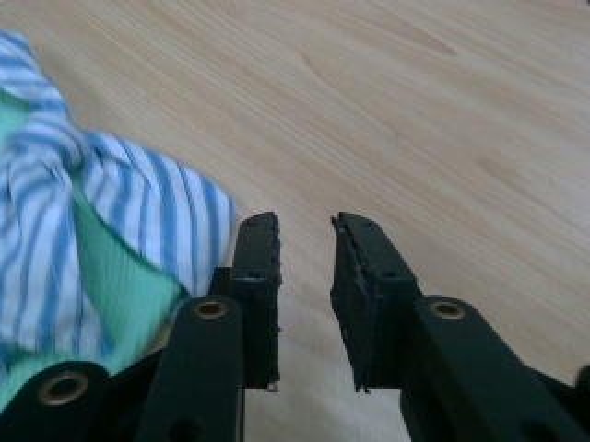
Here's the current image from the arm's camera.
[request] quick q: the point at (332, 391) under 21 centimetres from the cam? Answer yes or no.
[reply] yes
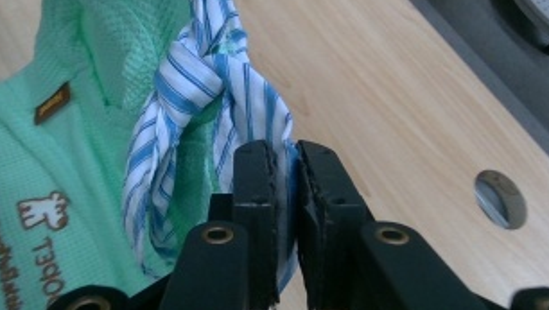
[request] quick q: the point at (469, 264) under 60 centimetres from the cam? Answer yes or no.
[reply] yes
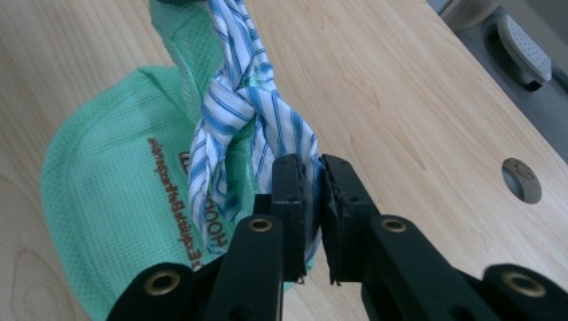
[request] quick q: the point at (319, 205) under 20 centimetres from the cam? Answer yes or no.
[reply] yes
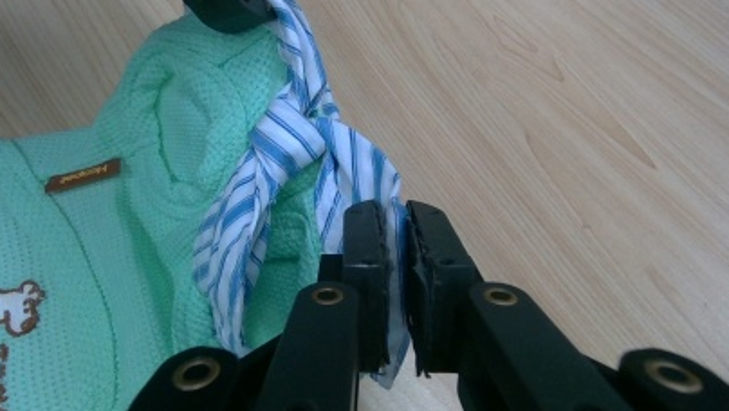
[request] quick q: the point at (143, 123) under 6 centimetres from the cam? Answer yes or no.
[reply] no
